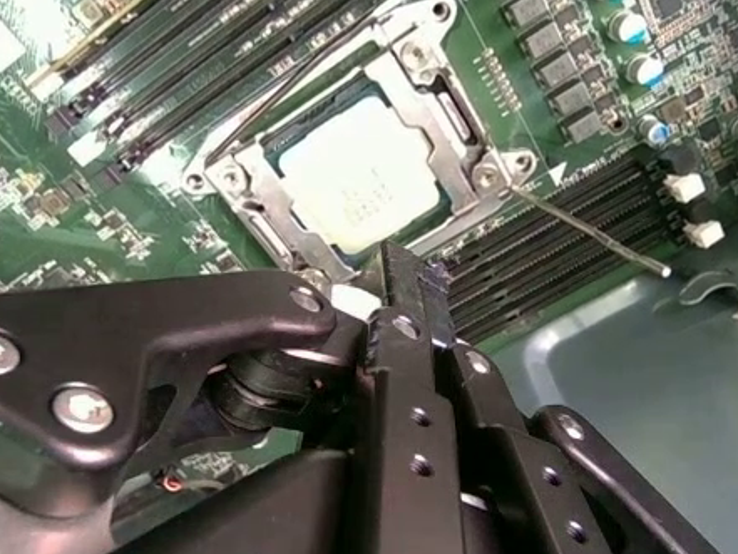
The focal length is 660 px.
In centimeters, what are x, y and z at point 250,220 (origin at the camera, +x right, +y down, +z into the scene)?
(-4.0, -1.9, 22.3)

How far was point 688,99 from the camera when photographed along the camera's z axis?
218 mm

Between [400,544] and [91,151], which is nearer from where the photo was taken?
[400,544]

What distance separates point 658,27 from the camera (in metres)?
0.207

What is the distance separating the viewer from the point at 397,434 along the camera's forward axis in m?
0.087

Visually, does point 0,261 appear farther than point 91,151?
Yes

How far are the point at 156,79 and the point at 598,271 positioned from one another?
0.539 feet

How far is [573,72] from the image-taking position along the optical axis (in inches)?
8.23

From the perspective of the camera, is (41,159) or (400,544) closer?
(400,544)

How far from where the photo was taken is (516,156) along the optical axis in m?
0.223

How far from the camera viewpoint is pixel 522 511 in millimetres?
85

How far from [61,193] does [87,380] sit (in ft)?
0.556

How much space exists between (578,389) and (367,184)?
0.101m

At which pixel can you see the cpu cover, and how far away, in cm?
(449, 99), 21.0 cm

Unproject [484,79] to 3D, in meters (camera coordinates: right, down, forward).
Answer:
(0.036, -0.061, 0.211)

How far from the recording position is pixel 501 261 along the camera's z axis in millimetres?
238

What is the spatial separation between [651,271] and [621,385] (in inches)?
2.04

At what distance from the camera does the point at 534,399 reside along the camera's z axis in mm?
232
